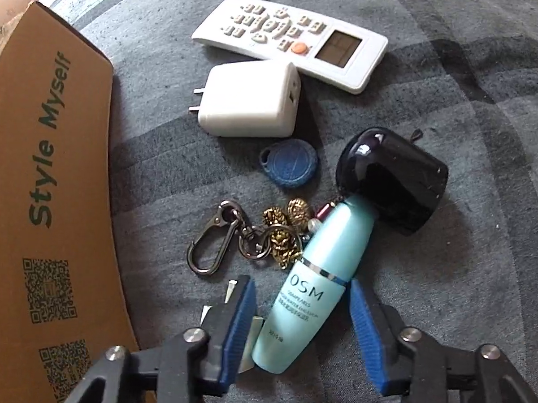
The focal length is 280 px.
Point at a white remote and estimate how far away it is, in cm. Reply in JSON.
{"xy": [290, 35], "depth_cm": 14.3}
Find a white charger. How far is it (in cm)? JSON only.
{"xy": [249, 102], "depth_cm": 13.2}
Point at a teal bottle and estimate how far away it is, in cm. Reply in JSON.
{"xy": [312, 295], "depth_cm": 11.5}
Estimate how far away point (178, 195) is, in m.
0.151
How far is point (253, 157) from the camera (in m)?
0.151
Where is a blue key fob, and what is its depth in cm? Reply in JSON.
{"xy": [290, 165], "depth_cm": 14.2}
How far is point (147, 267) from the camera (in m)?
0.148
